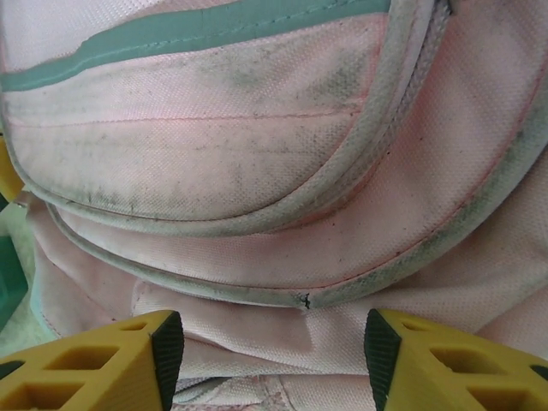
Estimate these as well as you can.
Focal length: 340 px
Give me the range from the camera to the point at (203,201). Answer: 9.6 centimeters
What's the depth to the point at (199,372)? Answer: 11.4 centimeters
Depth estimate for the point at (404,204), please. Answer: 7.8 centimeters
